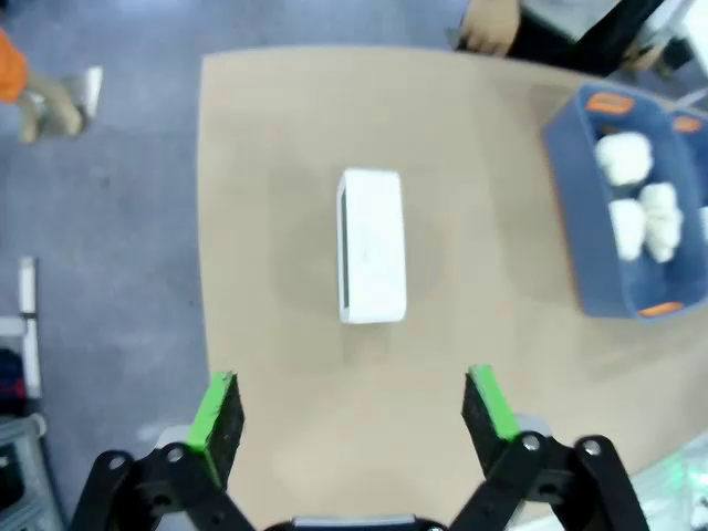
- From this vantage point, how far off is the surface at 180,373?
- roughly 46.9 inches
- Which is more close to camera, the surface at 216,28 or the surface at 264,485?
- the surface at 264,485
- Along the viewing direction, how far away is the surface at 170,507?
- roughly 3.8 inches
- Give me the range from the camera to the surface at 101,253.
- roughly 47.3 inches
